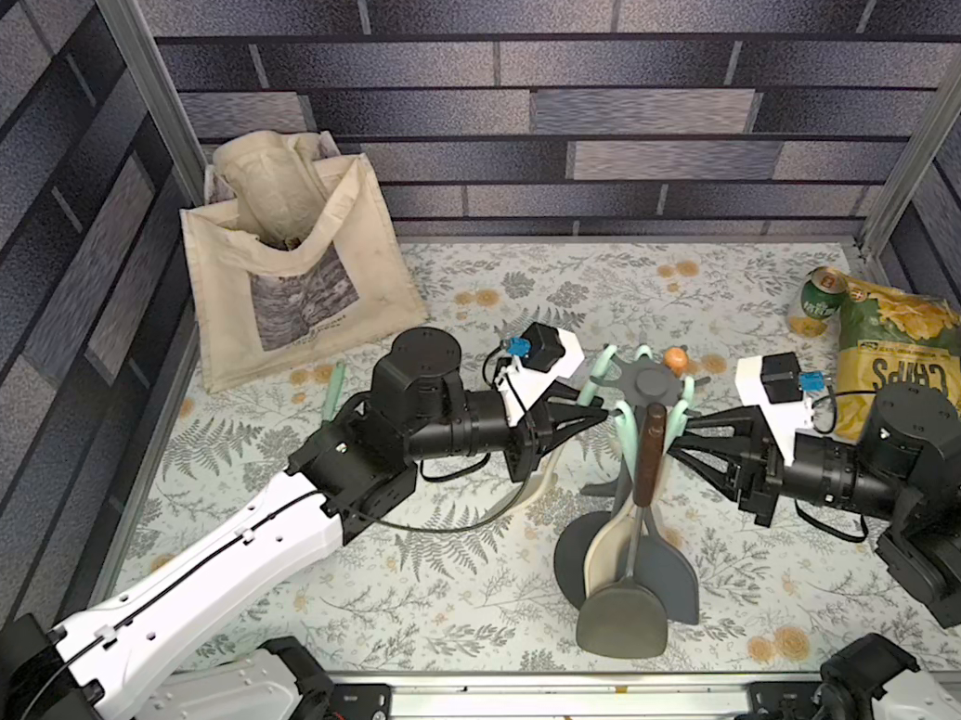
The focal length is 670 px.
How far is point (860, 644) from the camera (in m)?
0.694
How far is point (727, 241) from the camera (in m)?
1.247
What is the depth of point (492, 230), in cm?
126.6
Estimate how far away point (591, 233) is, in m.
1.273
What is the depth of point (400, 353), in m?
0.535
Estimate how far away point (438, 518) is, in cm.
90.9
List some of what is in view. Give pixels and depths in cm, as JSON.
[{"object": "green drink can", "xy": [825, 287], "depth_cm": 102.2}]
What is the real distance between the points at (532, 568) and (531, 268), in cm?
52.1
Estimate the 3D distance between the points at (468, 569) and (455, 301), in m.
0.450
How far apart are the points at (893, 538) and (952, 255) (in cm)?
71.1
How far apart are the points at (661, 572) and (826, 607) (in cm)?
29.6
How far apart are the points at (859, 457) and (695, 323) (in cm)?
58.5
